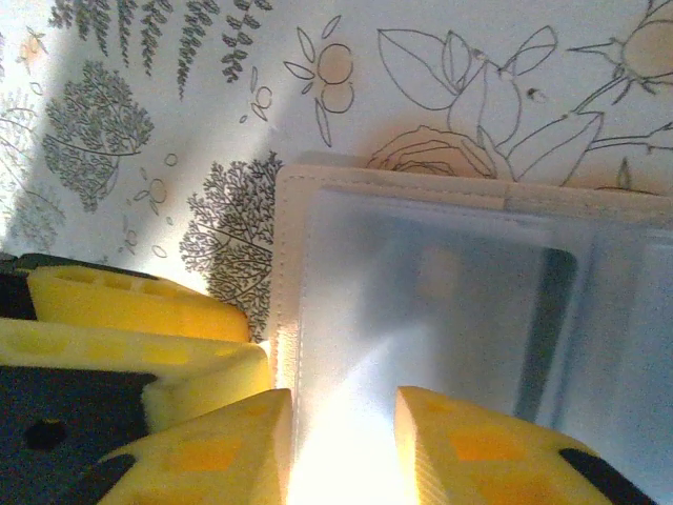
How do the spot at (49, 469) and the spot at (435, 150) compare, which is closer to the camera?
the spot at (49, 469)
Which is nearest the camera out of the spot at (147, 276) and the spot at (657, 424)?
the spot at (657, 424)
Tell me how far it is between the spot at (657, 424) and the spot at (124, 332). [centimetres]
11.1 cm
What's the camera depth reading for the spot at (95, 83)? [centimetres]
15.7 cm
